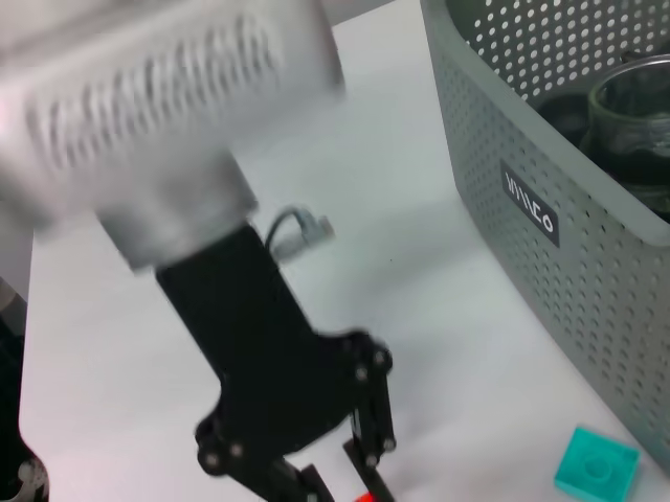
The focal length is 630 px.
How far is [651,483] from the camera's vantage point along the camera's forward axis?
306 mm

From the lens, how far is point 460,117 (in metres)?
0.376

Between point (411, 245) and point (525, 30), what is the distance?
0.170m

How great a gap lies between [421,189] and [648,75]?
175 millimetres

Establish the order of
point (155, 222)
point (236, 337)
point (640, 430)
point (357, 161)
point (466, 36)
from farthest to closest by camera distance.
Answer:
point (357, 161), point (466, 36), point (640, 430), point (236, 337), point (155, 222)

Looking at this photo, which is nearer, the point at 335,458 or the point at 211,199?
the point at 211,199

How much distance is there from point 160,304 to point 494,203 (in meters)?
0.263

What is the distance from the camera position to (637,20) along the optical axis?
469mm

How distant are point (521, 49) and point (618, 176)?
135 mm

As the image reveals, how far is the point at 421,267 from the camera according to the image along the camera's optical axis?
439 millimetres

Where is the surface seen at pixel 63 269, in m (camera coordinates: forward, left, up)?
(0.547, 0.238, -0.013)

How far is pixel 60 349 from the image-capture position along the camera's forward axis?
0.479m

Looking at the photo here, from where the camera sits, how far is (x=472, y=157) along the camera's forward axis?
381 millimetres

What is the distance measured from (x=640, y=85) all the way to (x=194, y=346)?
334 millimetres

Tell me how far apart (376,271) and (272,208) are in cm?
12.5

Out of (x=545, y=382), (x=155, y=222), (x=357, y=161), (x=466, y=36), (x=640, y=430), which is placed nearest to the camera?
(x=155, y=222)

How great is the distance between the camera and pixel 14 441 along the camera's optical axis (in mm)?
1278

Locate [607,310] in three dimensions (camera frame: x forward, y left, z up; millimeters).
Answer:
(277, -115, -24)

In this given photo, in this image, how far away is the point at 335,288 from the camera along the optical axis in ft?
1.469

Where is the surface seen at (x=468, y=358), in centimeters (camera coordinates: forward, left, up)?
(38.0, -7.6, -6.3)

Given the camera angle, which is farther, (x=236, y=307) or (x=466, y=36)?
(x=466, y=36)

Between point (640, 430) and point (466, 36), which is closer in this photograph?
point (640, 430)

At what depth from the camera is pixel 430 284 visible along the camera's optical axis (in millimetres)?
427
